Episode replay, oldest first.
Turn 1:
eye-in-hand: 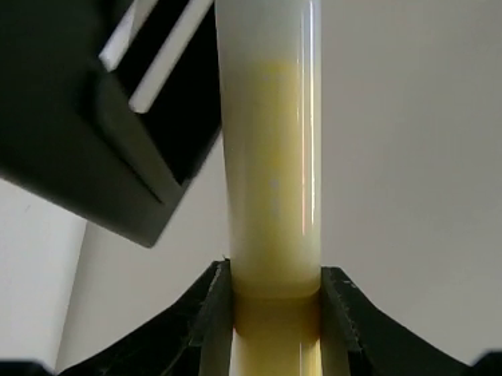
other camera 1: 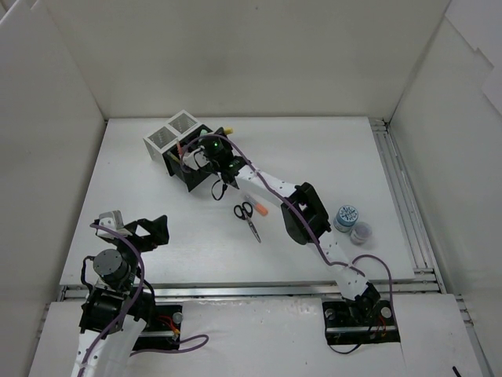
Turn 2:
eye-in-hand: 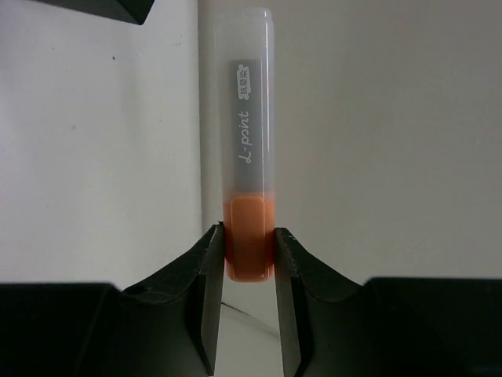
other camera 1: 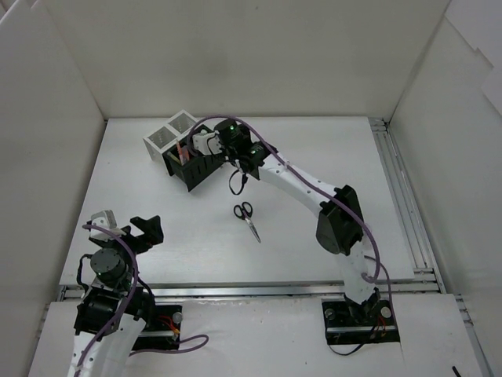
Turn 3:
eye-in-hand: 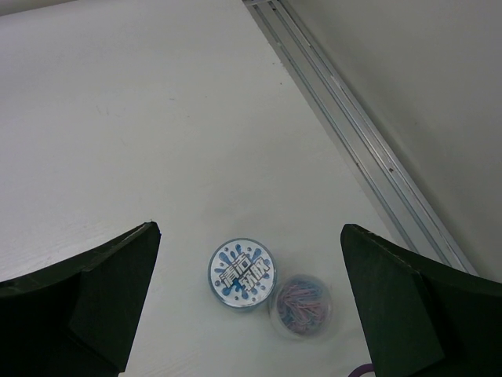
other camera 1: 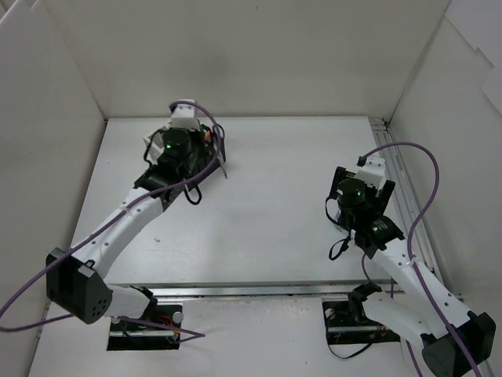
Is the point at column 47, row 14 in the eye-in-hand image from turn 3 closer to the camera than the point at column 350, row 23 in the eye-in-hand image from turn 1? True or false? False
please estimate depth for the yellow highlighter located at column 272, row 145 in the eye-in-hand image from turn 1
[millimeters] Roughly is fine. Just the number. 124
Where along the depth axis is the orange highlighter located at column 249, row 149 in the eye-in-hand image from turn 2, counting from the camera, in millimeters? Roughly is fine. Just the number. 130
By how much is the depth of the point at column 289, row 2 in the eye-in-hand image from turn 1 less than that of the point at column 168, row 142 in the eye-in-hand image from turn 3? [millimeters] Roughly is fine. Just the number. 285
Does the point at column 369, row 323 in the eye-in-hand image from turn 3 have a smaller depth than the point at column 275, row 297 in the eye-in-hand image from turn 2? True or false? True
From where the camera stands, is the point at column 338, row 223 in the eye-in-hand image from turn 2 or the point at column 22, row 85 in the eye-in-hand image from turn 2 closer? point at column 22, row 85 in the eye-in-hand image from turn 2
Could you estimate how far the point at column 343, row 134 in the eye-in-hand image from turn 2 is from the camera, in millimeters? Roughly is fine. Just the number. 412
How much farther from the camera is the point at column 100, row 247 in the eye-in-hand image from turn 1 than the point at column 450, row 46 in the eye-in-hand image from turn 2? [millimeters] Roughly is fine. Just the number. 189
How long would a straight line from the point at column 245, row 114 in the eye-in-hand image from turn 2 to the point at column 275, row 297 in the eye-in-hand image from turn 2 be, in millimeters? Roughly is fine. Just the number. 636
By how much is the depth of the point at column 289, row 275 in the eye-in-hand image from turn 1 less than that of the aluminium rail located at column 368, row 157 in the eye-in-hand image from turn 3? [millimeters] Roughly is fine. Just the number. 307
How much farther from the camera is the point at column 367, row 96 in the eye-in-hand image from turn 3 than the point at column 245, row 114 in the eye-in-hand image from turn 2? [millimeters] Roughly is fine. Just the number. 372
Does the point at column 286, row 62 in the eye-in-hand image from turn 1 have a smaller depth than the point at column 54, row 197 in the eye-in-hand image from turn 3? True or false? True
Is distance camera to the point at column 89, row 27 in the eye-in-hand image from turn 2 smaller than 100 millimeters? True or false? False
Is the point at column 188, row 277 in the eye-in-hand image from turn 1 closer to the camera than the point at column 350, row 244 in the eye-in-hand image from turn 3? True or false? False
